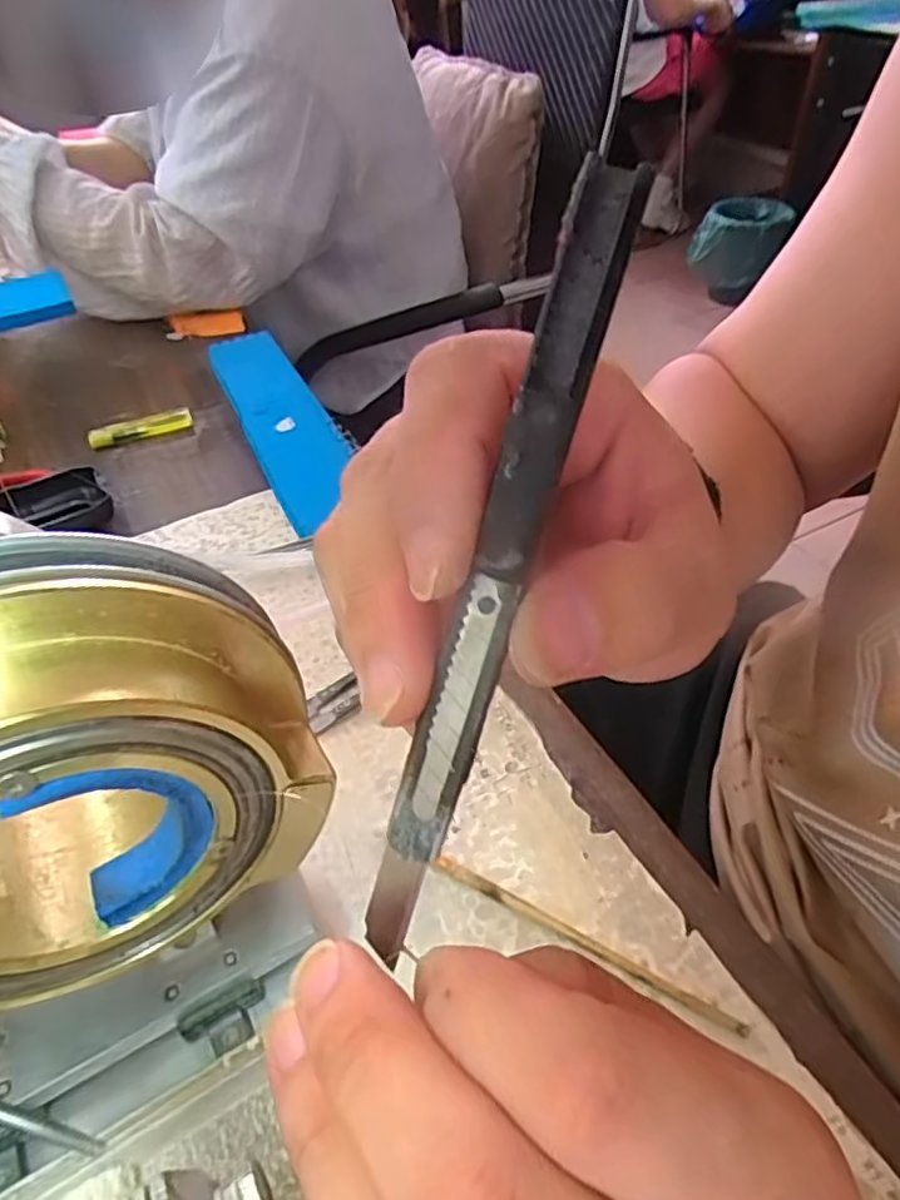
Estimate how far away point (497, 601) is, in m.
0.127
